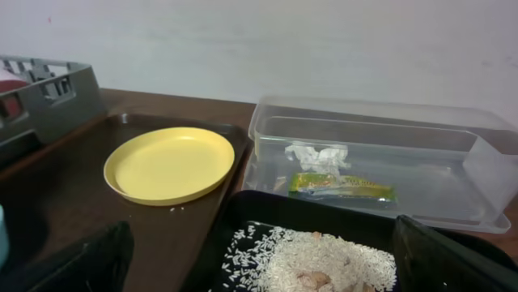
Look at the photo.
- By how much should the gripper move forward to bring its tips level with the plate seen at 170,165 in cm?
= 27.7
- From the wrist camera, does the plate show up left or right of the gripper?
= left
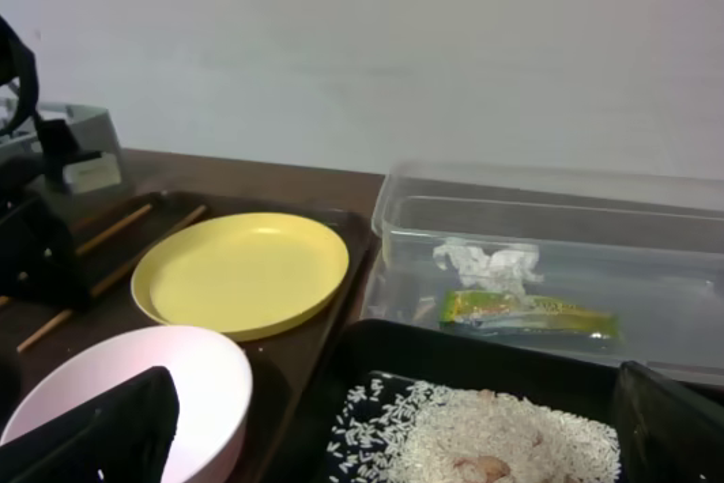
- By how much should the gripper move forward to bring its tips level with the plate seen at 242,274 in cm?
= 28.5
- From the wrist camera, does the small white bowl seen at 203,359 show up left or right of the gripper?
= left
